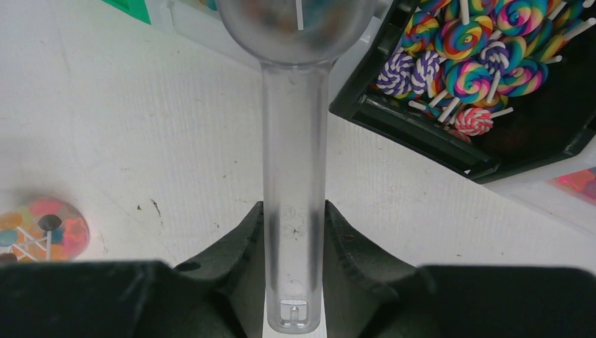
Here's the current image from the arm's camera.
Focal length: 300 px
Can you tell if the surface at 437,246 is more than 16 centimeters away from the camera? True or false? true
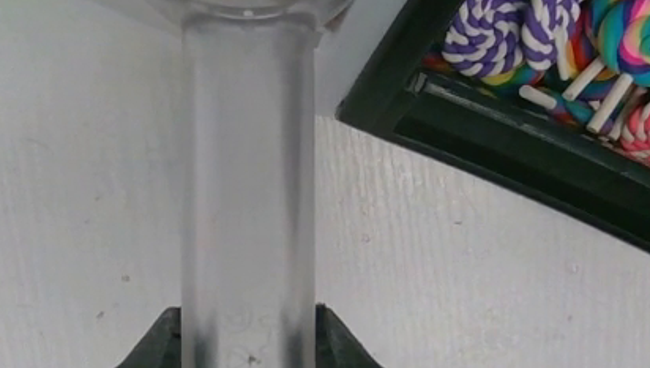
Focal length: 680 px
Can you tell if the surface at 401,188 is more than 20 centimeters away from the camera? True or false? true
